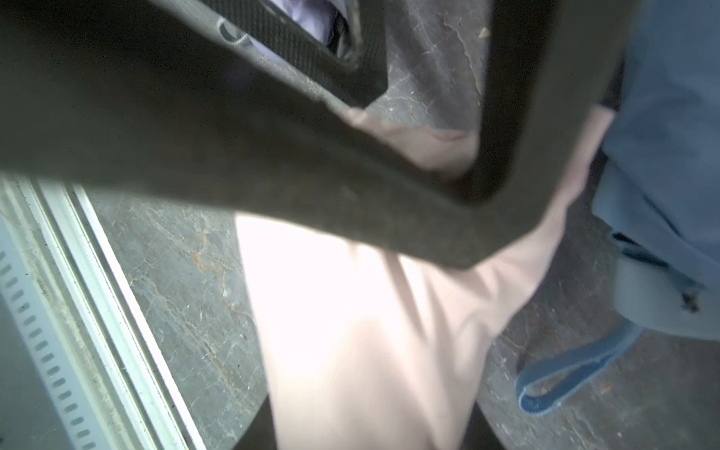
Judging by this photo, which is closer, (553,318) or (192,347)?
(553,318)

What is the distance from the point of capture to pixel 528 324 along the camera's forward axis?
150 millimetres

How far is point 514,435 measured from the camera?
16.0 centimetres

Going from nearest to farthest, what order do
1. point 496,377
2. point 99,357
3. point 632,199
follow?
point 632,199 < point 496,377 < point 99,357

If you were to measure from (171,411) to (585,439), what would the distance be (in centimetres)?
27.8

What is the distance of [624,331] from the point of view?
138 mm

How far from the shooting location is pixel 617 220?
0.110 meters

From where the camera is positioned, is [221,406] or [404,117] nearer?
[404,117]

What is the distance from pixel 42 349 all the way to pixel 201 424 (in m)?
0.157

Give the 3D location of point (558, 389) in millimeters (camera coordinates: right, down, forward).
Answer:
(107, 82, 148)

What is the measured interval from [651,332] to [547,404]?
62 mm

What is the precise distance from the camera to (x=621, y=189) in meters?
0.108

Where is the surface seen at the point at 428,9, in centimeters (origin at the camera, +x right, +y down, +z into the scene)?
(3.6, -10.7, 13.8)

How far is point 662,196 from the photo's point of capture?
0.096 m

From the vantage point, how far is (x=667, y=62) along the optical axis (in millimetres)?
94

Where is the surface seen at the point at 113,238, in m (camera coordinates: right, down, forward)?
(-0.185, 0.010, 0.201)

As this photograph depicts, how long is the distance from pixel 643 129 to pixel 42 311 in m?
0.404

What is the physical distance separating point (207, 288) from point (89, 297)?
11.1cm

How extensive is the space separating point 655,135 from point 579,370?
114 mm

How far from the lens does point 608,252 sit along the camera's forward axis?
13.7 centimetres

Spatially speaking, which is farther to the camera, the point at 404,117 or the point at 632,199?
the point at 404,117

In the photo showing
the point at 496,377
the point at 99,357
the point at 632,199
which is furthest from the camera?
the point at 99,357

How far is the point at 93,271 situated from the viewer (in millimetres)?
210
